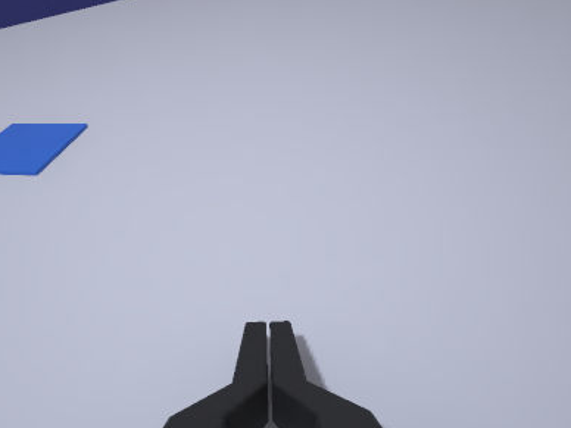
nearer item, the tile at (21, 149) vs the spot at pixel (393, 258) = spot at pixel (393, 258)
camera range gap the spot at pixel (68, 199) over the spot at pixel (93, 319) (cm) = 5
true distance the tile at (21, 149) to the spot at pixel (102, 274) (cm) = 11
closer one (the spot at pixel (467, 316), the spot at pixel (387, 69)) = spot at pixel (467, 316)
the spot at pixel (336, 333) vs the spot at pixel (102, 274) farther = spot at pixel (102, 274)
point-to-point distance the spot at pixel (336, 333)–the spot at pixel (93, 319) (cm) = 7
distance the spot at pixel (393, 258) to the spot at pixel (68, 199) (cm) = 13
